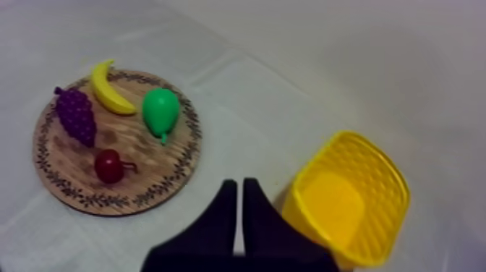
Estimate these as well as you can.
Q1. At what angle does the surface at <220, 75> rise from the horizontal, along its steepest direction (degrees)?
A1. 0

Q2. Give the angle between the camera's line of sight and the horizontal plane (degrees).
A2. 50

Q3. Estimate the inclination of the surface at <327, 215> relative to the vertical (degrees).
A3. 88

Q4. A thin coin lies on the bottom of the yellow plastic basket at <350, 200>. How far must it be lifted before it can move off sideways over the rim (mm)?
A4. 105

